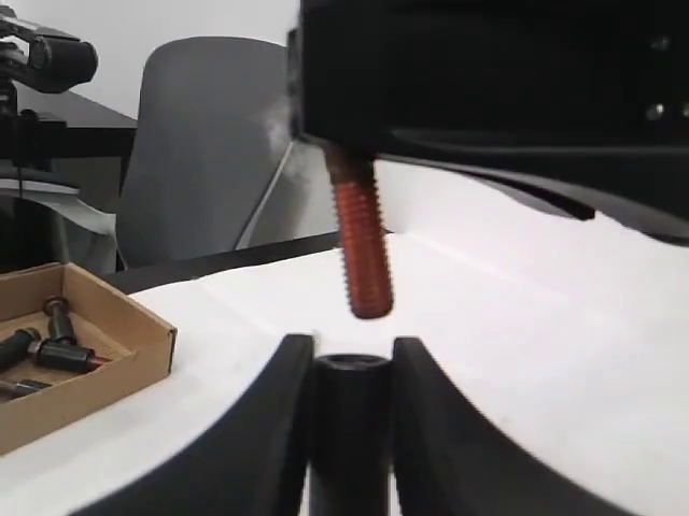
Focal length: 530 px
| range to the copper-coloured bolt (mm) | 91 |
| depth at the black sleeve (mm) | 100 |
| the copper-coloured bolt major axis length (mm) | 28 |
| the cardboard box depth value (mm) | 444 |
